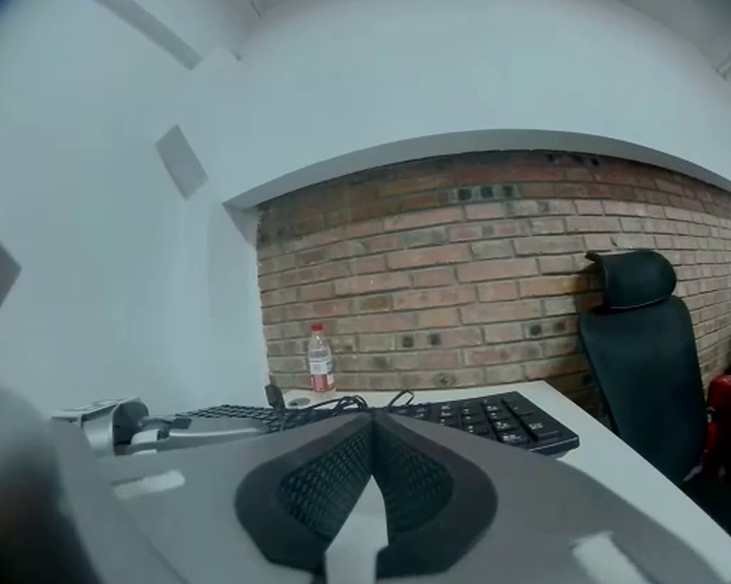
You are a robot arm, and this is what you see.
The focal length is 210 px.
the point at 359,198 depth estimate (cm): 69.7
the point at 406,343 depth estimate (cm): 62.0
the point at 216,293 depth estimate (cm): 62.6
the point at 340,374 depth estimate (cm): 67.1
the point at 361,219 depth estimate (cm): 68.9
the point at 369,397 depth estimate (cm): 60.1
